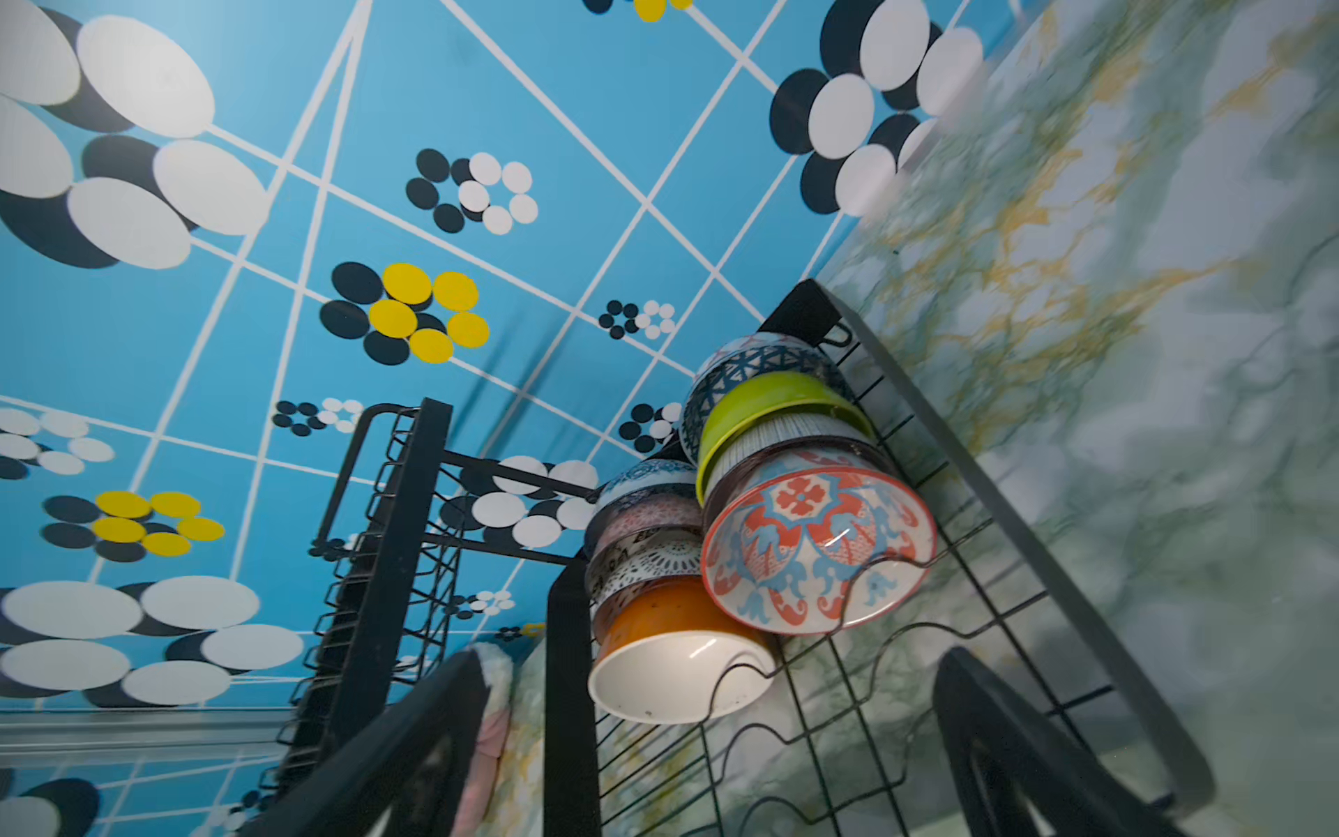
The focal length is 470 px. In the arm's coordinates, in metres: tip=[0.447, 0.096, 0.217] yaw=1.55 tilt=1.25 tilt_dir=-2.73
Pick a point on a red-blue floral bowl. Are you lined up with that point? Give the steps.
Red-blue floral bowl: at (811, 543)
Where the gripper would land, going straight down: (1063, 710)
Error right in the picture ≈ -0.096 m
Error up in the picture ≈ 0.086 m
Picture right, in the arm's axes = (cos(yaw), sin(yaw)) = (cos(1.55), sin(1.55)) = (0.021, 1.000)
Picture up, in the arm's axes = (-sin(yaw), cos(yaw)) = (-1.000, 0.021)
Move = error right × picture right + error up × picture up = -0.096 × (0.021, 1.000) + 0.086 × (-1.000, 0.021) = (-0.088, -0.094) m
New position = tip + move = (0.447, 0.096) + (-0.088, -0.094) = (0.359, 0.002) m
Distance to move = √((-0.088)² + (-0.094)²) = 0.129 m
Lined up (within 0.02 m)? 0.129 ≥ 0.02, so no
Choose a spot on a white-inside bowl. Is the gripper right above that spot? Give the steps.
White-inside bowl: at (674, 685)
Where the gripper would land, going straight down: (1063, 710)
Error right in the picture ≈ -0.224 m
Error up in the picture ≈ 0.018 m
Picture right, in the arm's axes = (cos(yaw), sin(yaw)) = (cos(1.55), sin(1.55)) = (0.021, 1.000)
Picture up, in the arm's axes = (-sin(yaw), cos(yaw)) = (-1.000, 0.021)
Move = error right × picture right + error up × picture up = -0.224 × (0.021, 1.000) + 0.018 × (-1.000, 0.021) = (-0.023, -0.224) m
New position = tip + move = (0.447, 0.096) + (-0.023, -0.224) = (0.424, -0.128) m
Distance to move = √((-0.023)² + (-0.224)²) = 0.225 m
Lined up (within 0.02 m)? 0.225 ≥ 0.02, so no
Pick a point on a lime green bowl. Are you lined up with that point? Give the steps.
Lime green bowl: at (760, 406)
Where the gripper would land, going straight down: (1063, 710)
Error right in the picture ≈ -0.064 m
Error up in the picture ≈ 0.134 m
Picture right, in the arm's axes = (cos(yaw), sin(yaw)) = (cos(1.55), sin(1.55)) = (0.021, 1.000)
Picture up, in the arm's axes = (-sin(yaw), cos(yaw)) = (-1.000, 0.021)
Move = error right × picture right + error up × picture up = -0.064 × (0.021, 1.000) + 0.134 × (-1.000, 0.021) = (-0.135, -0.061) m
New position = tip + move = (0.447, 0.096) + (-0.135, -0.061) = (0.312, 0.035) m
Distance to move = √((-0.135)² + (-0.061)²) = 0.148 m
Lined up (within 0.02 m)? 0.148 ≥ 0.02, so no
